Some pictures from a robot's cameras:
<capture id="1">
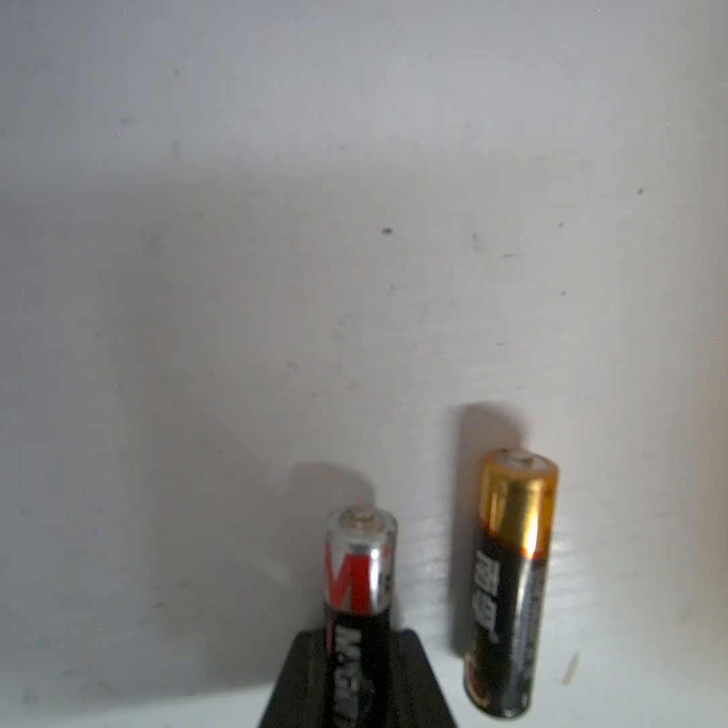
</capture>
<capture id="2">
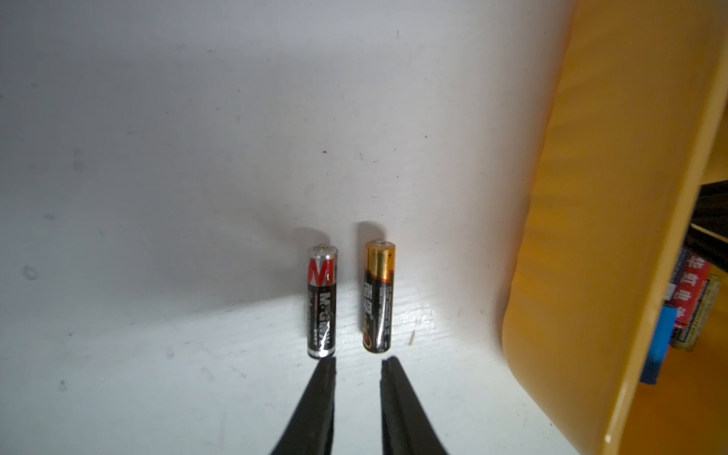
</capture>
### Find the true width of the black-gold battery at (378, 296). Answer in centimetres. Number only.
1.3

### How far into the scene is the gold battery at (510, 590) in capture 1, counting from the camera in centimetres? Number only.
8.3

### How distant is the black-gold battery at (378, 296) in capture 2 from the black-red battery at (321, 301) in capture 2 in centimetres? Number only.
2.6

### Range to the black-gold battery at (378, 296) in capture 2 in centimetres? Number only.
11.6

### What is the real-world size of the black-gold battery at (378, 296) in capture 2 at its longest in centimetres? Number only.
5.0

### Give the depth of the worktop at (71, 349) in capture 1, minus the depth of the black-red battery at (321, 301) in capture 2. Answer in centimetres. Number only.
-3.5

